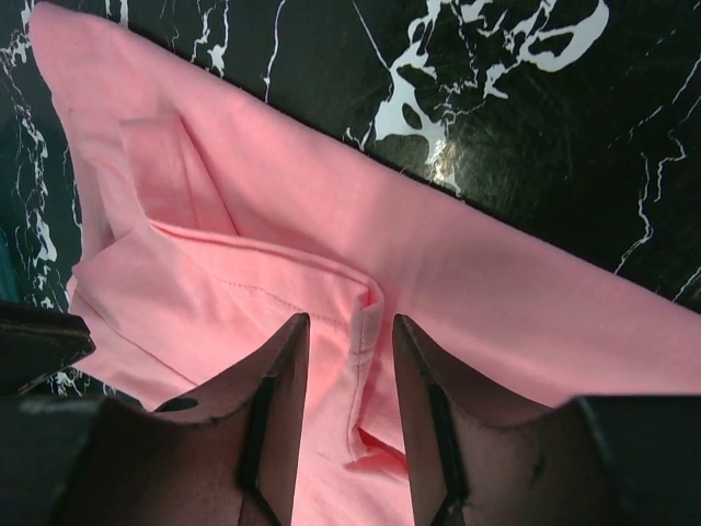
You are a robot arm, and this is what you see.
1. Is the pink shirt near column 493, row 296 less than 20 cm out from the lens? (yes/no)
yes
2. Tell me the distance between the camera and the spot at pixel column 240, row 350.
21.2 cm
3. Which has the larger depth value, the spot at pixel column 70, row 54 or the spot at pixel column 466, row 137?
the spot at pixel column 70, row 54
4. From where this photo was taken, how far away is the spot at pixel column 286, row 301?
17.7 cm
